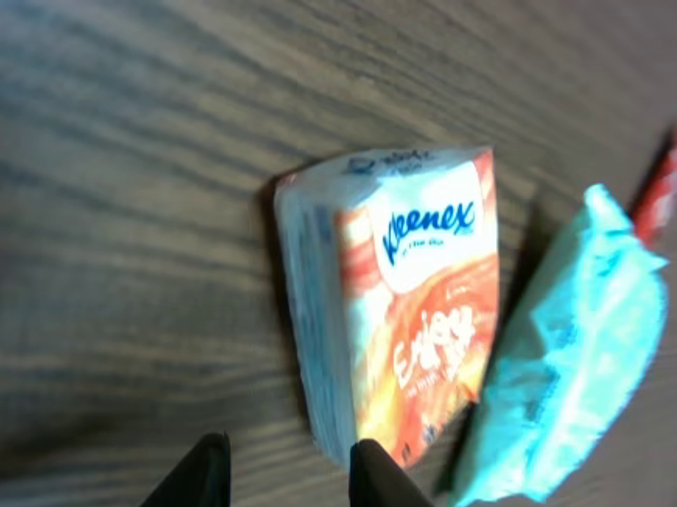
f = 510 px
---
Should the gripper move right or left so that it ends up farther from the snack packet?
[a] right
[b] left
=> [b]
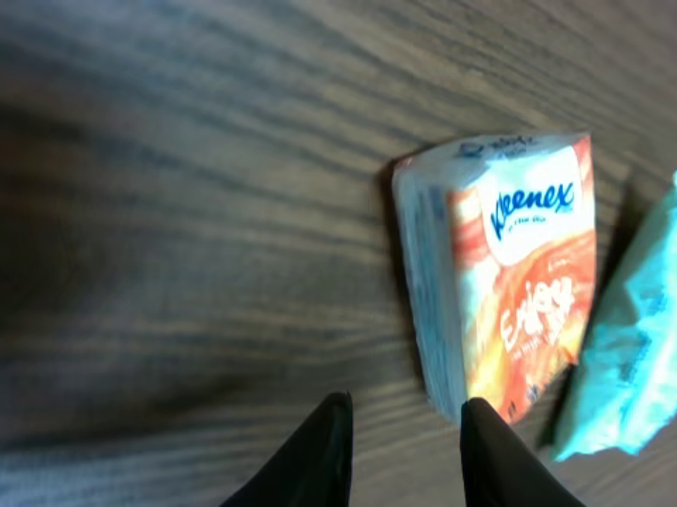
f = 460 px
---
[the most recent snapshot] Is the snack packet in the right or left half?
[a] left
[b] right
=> [b]
